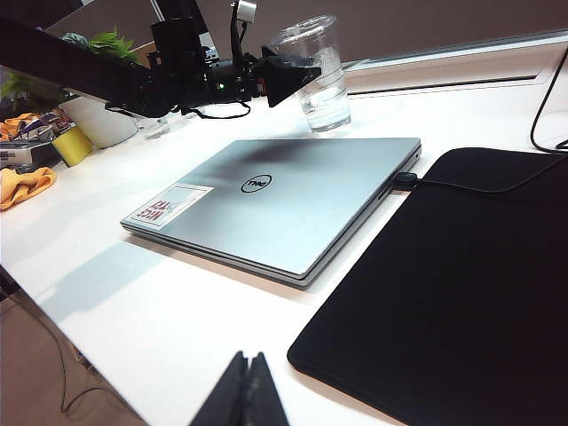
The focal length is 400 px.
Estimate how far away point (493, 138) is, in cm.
42.7
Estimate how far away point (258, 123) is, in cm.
75.5
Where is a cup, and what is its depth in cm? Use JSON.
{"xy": [308, 42], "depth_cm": 52.4}
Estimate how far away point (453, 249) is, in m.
0.302
